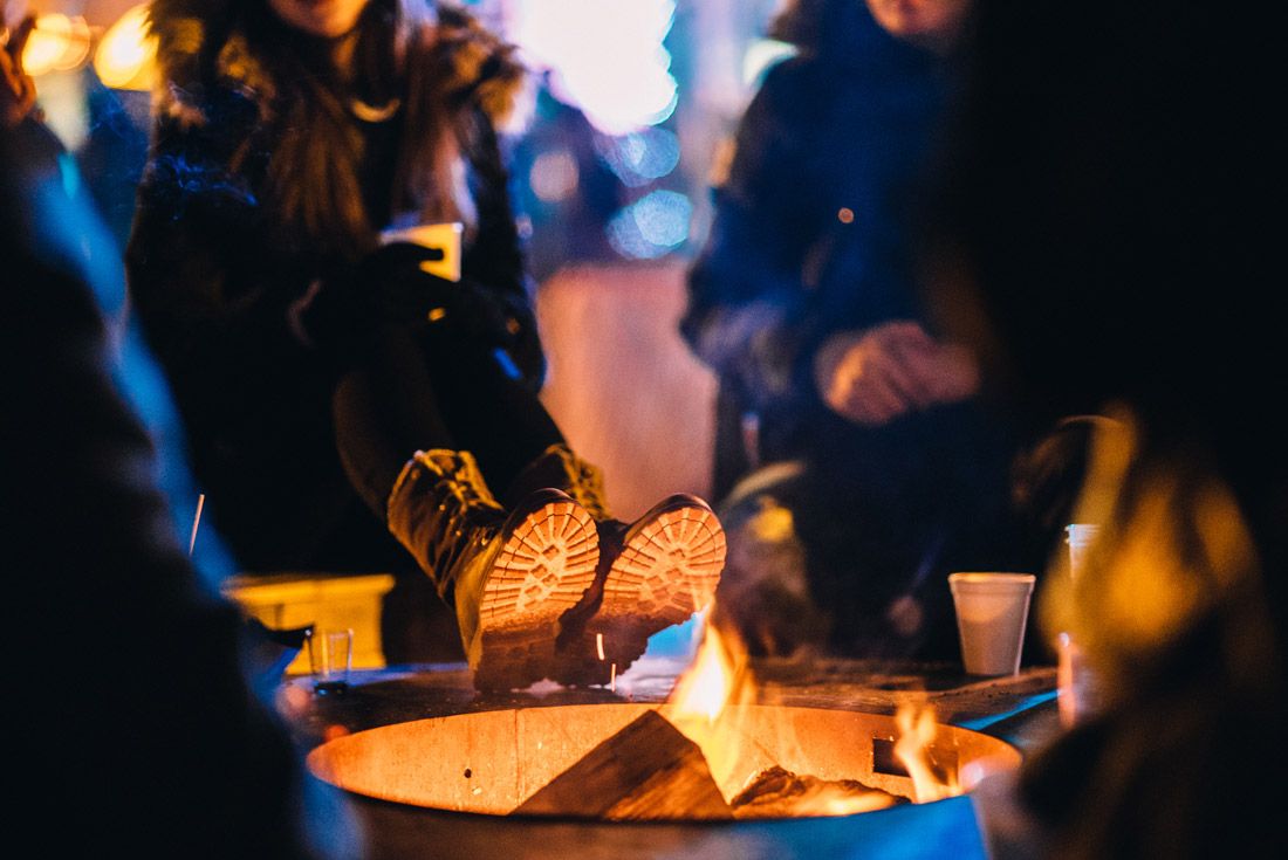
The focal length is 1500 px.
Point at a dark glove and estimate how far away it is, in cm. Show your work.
Location: (371, 300)
Opposite edges: (297, 332), (440, 254)
Size in pixels = √((440 − 297)² + (332 − 254)²) = 163 px
True size ≈ 16.5 cm
Depth = focal length × true size ÷ size in pixels = 1500 × 16.5 ÷ 163 = 151.8 cm
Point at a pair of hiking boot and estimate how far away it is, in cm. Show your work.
Location: (553, 565)
Opposite edges: (390, 527), (707, 602)
Size in pixels = √((707 − 390)² + (602 − 527)²) = 326 px
True size ≈ 27.8 cm
Depth = focal length × true size ÷ size in pixels = 1500 × 27.8 ÷ 326 = 127.9 cm
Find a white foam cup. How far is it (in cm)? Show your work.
Location: (992, 618)
Opposite edges: (991, 572), (992, 674)
Size in pixels = √((992 − 991)² + (674 − 572)²) = 102 px
True size ≈ 9.7 cm
Depth = focal length × true size ÷ size in pixels = 1500 × 9.7 ÷ 102 = 142.6 cm
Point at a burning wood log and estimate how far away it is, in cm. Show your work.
Location: (636, 778)
Opposite edges: (515, 811), (708, 770)
Size in pixels = √((708 − 515)² + (811 − 770)²) = 197 px
True size ≈ 14.9 cm
Depth = focal length × true size ÷ size in pixels = 1500 × 14.9 ÷ 197 = 113.5 cm
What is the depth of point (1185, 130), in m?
0.745
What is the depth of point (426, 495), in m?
1.324
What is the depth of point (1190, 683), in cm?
75.0
